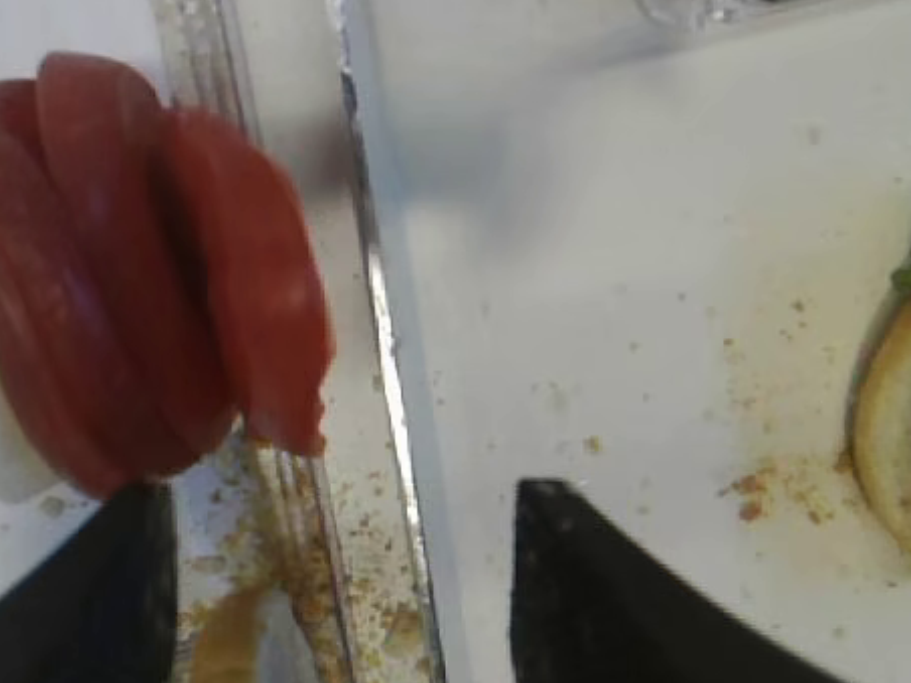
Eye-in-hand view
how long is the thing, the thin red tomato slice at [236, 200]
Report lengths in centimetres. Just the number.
5.8
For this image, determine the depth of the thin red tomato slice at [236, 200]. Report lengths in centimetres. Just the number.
14.7
